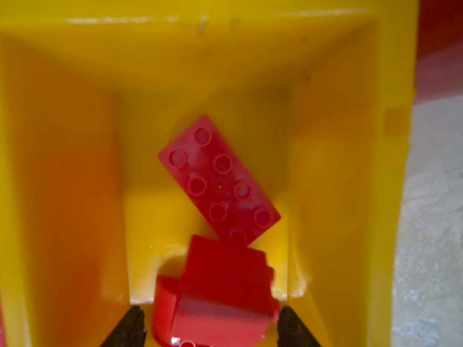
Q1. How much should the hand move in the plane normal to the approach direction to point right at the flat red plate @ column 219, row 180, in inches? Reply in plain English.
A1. The alignment correction needed for the flat red plate @ column 219, row 180 in the gripper frame is 0.2 inches right and 1.3 inches up.

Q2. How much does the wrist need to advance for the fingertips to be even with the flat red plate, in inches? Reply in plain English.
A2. Approx. 2.1 inches.

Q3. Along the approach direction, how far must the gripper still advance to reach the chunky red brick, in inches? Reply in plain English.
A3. About 0.5 inches along the axis.

